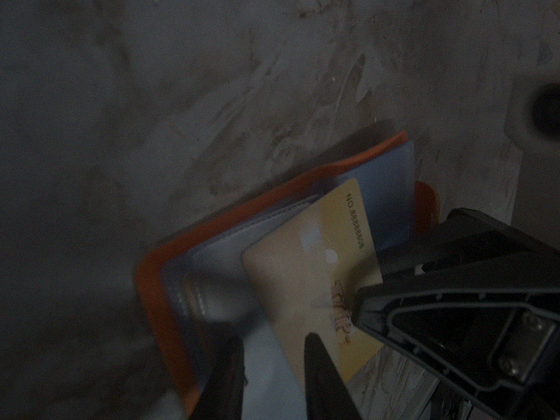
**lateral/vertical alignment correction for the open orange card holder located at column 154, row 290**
Left by 1.3 inches / up by 1.0 inches

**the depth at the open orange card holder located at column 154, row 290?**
3.3 inches

